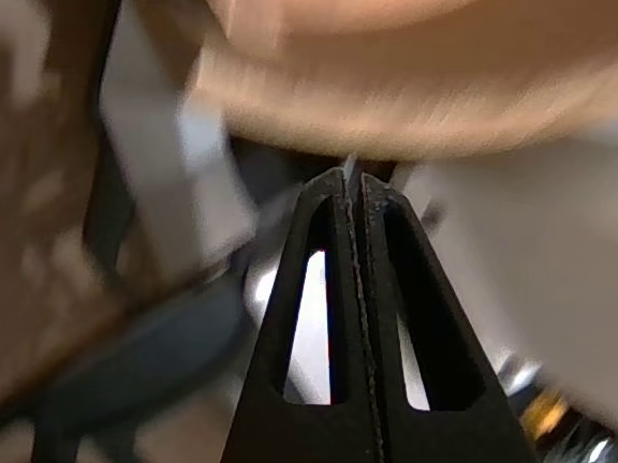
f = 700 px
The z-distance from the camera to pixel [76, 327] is 0.861 meters.
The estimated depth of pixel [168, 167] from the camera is 0.558 meters.
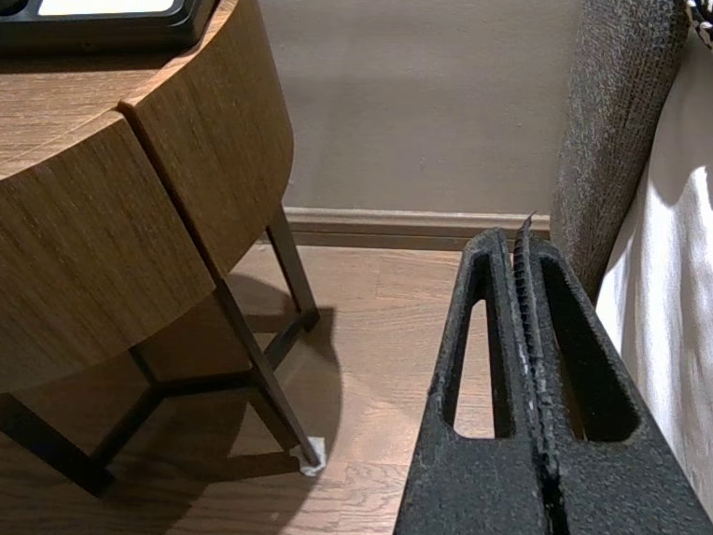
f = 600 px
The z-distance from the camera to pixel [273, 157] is 0.480 meters.
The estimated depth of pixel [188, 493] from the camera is 0.862 meters.
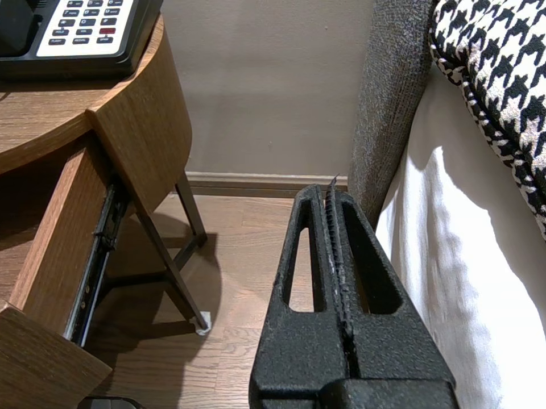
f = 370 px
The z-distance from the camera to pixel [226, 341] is 0.818 meters.
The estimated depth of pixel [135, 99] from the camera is 0.364 meters.
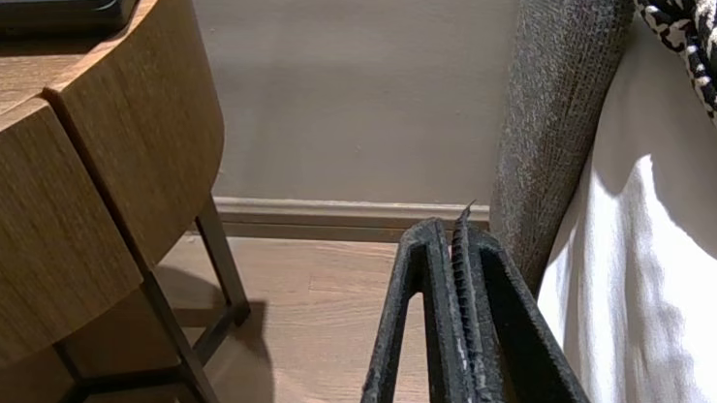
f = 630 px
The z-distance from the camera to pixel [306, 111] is 0.878 meters.
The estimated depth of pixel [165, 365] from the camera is 0.892 meters.
